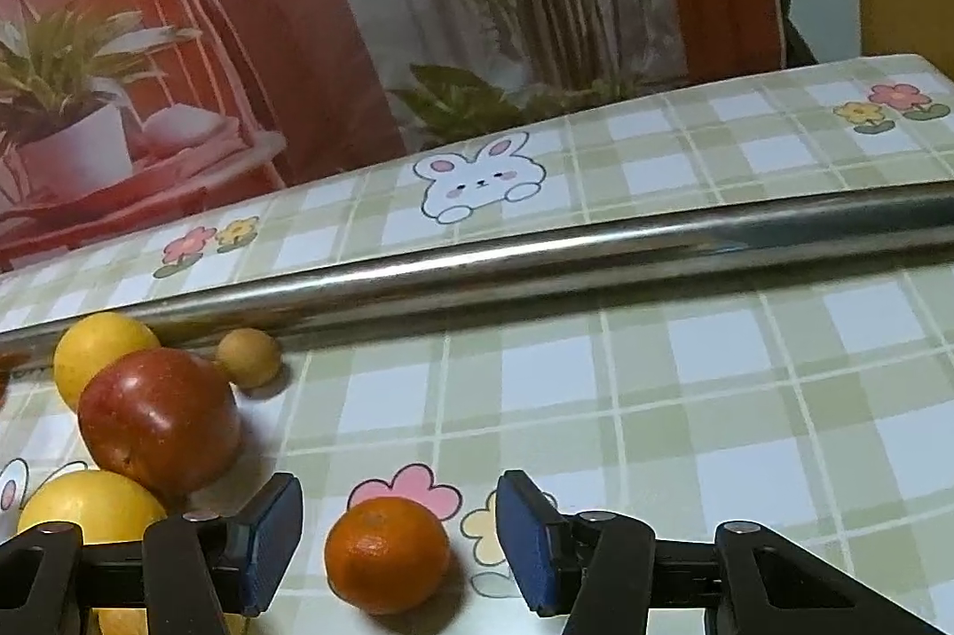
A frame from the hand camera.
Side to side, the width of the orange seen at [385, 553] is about 3.4 cm.
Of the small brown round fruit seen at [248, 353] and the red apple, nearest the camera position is the red apple.
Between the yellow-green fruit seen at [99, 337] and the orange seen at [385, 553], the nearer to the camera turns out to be the orange.
